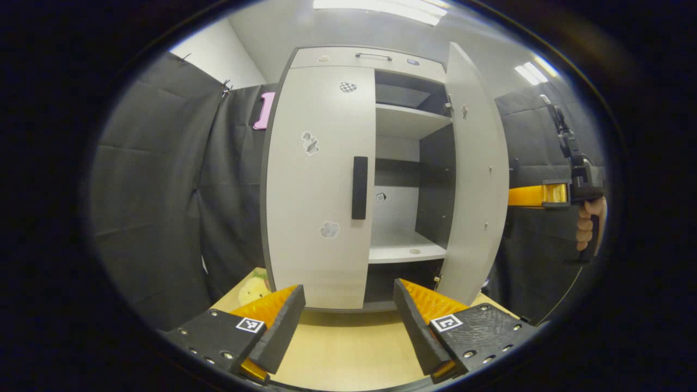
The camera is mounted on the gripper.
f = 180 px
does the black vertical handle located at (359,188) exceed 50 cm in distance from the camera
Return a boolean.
false

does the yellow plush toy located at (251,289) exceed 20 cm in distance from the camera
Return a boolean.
true

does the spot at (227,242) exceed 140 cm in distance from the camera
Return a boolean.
false

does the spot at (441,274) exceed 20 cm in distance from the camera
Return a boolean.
true

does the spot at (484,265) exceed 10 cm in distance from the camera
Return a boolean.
true

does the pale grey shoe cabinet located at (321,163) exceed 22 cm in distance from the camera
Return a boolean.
true

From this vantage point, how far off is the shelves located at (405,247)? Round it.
That's 52 cm.

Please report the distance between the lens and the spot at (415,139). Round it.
That's 65 cm.

